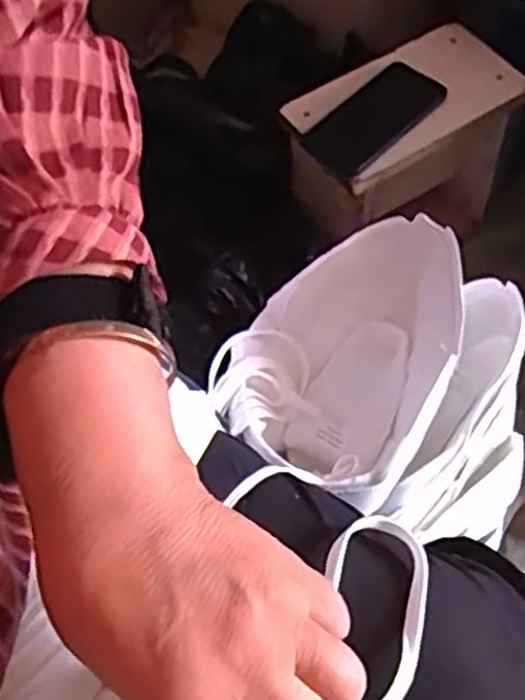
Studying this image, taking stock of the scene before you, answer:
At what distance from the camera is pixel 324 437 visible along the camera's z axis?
1.931ft

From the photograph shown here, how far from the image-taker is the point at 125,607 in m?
0.261

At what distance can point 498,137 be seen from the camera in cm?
96.1

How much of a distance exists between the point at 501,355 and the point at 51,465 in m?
0.402

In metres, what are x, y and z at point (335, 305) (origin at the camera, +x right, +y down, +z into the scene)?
(0.057, -0.031, 0.604)

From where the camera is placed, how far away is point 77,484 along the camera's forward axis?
27.9 cm

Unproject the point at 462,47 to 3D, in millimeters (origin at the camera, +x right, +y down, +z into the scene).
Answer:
(236, -343, 963)

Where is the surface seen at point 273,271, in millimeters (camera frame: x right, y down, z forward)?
(15, -84, 926)

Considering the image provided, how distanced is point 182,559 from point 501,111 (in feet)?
2.696

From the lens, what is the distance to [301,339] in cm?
60.6

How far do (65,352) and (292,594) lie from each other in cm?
11.9

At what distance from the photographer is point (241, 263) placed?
930mm

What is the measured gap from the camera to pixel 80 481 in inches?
10.98

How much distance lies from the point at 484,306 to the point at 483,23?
530mm

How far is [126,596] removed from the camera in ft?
0.861

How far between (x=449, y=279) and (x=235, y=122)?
448mm

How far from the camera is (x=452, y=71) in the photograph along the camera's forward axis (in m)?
0.963
